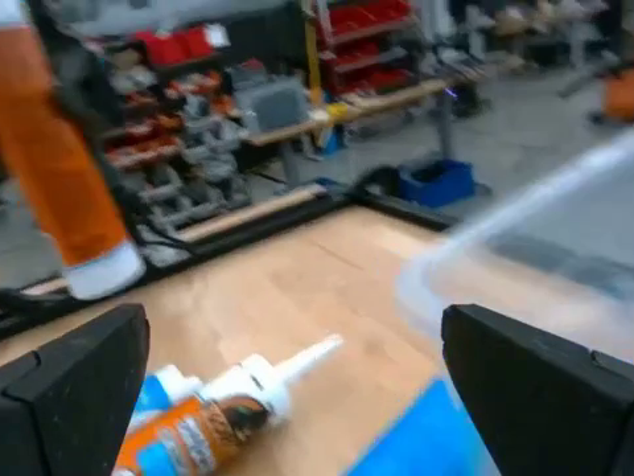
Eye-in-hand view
Operator: Is the orange tube near (1, 60) leftwards compared to the claw?
Robot: Yes
Operator: In the direction the gripper is pointing, how far off is the orange tube near (1, 60)? Answer in a sentence.
Robot: Ignoring sideways offset, the orange tube near (1, 60) is ahead of the fingertips along the tool axis by 153 mm.
